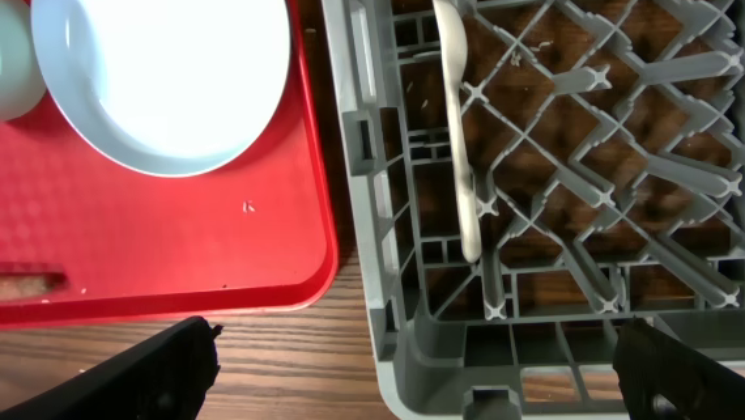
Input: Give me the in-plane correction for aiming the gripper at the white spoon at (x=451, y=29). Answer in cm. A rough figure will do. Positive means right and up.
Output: [2, 5]
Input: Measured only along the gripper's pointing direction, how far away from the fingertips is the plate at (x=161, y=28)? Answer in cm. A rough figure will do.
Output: 24
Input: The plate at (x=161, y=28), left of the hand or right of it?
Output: left
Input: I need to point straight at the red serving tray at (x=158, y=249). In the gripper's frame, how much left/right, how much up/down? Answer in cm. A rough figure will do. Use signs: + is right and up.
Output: [-20, -11]
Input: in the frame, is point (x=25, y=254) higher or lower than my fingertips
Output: higher
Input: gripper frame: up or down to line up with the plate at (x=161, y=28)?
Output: up
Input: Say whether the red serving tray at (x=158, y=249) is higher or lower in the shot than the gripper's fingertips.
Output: higher
